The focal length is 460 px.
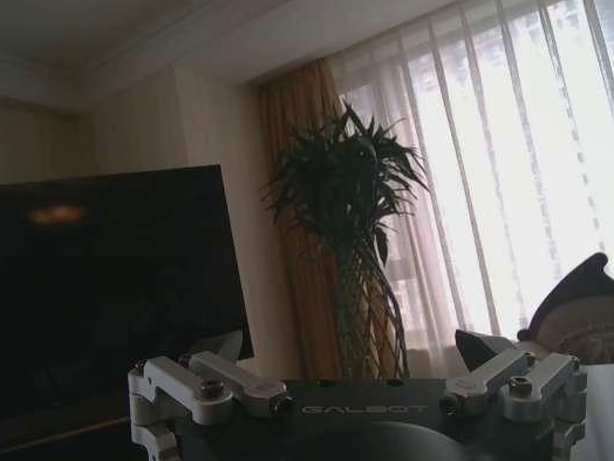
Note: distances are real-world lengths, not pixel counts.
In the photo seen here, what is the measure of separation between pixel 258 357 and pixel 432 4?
205.3cm

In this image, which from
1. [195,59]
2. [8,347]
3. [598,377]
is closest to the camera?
[598,377]

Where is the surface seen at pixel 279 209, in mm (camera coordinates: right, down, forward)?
(-120, -92, 2034)

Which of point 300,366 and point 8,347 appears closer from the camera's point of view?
point 8,347

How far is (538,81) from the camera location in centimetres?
227.7

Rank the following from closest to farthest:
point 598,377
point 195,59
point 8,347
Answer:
point 598,377 → point 8,347 → point 195,59

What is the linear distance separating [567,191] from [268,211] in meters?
1.605

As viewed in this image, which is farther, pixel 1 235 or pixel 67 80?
pixel 67 80

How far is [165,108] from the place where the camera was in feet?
7.865

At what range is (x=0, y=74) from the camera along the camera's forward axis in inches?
94.90

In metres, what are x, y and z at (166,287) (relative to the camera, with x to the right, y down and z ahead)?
(-0.613, 0.253, 2.046)

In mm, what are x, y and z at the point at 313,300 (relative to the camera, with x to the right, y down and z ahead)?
(39, 419, 2742)

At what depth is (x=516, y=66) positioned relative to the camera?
2.324 m

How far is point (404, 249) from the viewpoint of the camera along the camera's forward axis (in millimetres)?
2662

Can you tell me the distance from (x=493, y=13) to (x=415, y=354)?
191.3 cm

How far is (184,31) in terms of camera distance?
90.43 inches

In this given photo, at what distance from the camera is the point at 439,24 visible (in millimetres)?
2522

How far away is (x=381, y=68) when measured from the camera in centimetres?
270.9

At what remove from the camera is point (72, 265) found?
1973 mm

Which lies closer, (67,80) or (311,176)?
(311,176)

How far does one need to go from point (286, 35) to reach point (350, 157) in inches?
34.38

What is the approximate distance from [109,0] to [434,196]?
1.881 metres

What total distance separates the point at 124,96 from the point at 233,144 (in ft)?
2.077
